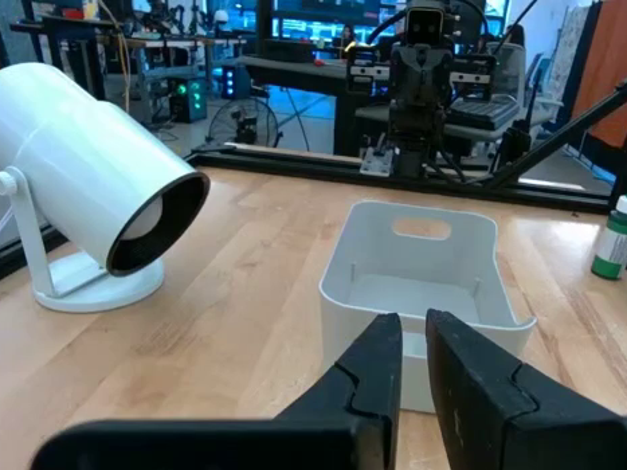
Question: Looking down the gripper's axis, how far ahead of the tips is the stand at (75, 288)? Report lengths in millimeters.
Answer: 240mm

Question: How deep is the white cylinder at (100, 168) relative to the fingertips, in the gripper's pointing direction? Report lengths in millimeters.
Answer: 219mm

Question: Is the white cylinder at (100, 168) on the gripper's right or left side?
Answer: left

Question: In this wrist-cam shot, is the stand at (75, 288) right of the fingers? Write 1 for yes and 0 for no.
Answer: 0

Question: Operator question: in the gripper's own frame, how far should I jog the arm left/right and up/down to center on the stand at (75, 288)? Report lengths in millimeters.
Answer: left: 264mm, then down: 105mm

